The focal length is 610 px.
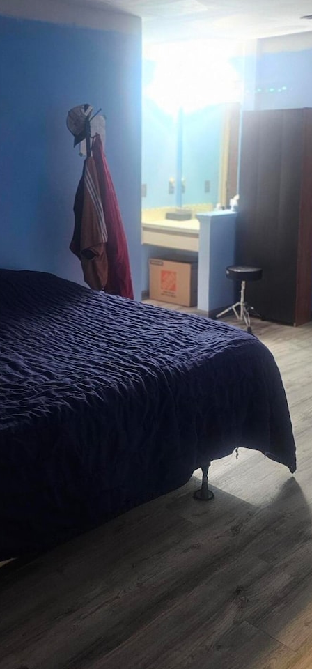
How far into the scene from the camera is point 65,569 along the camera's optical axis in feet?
7.11

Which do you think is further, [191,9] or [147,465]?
[191,9]

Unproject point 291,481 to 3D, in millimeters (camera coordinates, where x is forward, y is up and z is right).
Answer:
(2709, -636, 592)

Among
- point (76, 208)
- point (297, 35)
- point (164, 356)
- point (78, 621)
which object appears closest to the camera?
point (78, 621)

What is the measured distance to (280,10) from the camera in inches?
151

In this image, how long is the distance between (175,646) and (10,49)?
3.12 metres

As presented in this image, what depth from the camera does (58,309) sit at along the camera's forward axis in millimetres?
3151

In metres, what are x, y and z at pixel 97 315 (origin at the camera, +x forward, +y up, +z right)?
(3.04, 0.10, -0.29)

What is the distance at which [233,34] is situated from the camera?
473 centimetres

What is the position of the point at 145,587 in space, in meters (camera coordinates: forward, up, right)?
(2.08, -0.83, -0.03)

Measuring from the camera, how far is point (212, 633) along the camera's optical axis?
189cm

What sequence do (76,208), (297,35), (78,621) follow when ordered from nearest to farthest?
(78,621), (76,208), (297,35)

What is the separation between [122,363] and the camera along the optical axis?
230 centimetres

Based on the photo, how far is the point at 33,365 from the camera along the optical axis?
236 cm

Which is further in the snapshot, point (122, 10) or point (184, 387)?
point (122, 10)

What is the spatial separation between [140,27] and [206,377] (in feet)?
9.71

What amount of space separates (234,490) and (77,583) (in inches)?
32.7

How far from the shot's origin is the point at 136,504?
7.17ft

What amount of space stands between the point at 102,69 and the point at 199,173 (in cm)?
210

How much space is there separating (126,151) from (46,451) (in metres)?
2.91

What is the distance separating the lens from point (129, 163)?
432 cm

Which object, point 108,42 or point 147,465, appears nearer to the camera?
point 147,465

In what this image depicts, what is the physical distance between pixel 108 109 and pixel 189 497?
271 centimetres
